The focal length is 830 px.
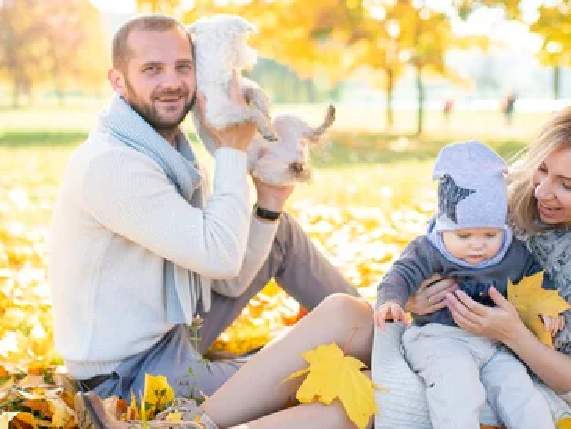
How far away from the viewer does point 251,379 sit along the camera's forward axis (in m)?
2.43

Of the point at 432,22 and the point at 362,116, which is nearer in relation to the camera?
the point at 432,22

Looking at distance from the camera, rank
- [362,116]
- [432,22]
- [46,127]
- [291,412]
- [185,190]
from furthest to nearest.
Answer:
[362,116] → [46,127] → [432,22] → [185,190] → [291,412]

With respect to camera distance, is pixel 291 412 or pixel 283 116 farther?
pixel 283 116

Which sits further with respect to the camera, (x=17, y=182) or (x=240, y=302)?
(x=17, y=182)

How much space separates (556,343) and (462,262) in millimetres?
380

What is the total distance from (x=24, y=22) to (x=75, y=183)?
4514 centimetres

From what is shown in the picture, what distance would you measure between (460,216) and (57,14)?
4661 cm

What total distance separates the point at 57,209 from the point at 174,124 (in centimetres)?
47

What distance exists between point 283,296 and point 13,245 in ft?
7.57

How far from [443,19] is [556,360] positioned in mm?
18832

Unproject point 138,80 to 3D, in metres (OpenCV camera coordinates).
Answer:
(-0.48, -0.43, 2.74)

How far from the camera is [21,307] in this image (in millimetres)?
4026

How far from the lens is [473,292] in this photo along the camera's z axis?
240cm

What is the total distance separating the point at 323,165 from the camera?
12.5 meters

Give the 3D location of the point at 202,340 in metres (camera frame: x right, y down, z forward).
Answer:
(-0.31, 0.48, 3.14)

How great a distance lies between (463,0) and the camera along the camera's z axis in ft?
67.9

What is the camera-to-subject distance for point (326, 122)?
2.99 meters

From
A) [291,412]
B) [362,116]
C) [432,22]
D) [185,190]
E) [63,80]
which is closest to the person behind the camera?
[291,412]

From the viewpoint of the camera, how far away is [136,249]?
269cm

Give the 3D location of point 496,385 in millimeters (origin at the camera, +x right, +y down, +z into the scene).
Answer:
(592, 480, 2306)

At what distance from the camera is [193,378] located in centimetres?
264

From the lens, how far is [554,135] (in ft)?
8.07
